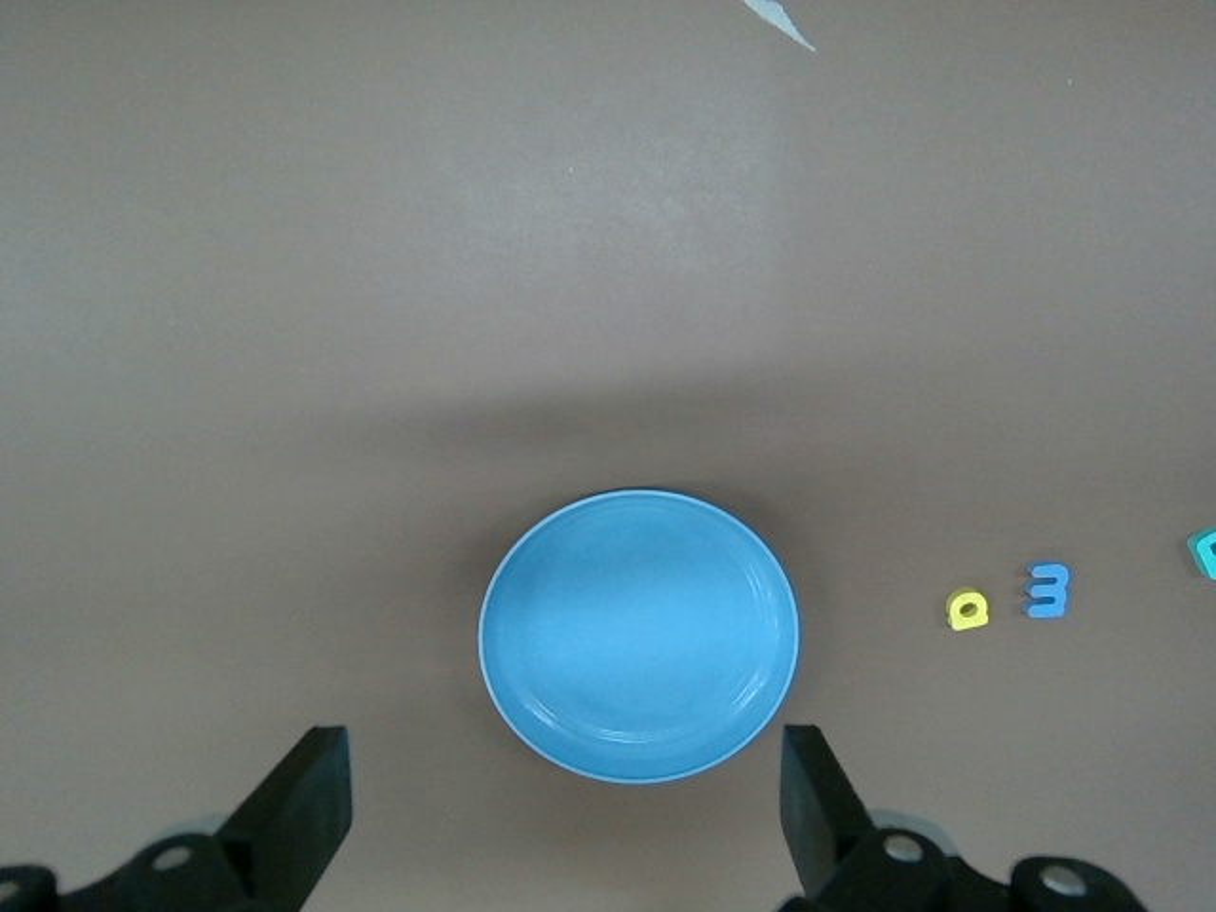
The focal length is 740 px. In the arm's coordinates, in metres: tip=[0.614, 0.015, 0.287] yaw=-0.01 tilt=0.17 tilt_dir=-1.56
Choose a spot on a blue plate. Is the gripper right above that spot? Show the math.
Blue plate: pixel (639, 637)
Where the gripper would land: (594, 444)
Offset right in the picture ≈ 0.026 m
Offset up in the picture ≈ -0.126 m
Picture right, in the arm's axes = (cos(yaw), sin(yaw)) = (cos(-0.01), sin(-0.01)) = (1.000, -0.010)
Picture up, in the arm's axes = (-sin(yaw), cos(yaw)) = (0.010, 1.000)
Move = offset right × picture right + offset up × picture up = 0.026 × (1.000, -0.010) + (-0.126) × (0.010, 1.000) = (0.025, -0.126) m
Goal = tip + move = (0.614, 0.015) + (0.025, -0.126) = (0.639, -0.111) m
Length of the move = √(0.025² + (-0.126)²) = 0.128 m
Lined up (within 0.02 m)? 0.128 ≥ 0.02, so no
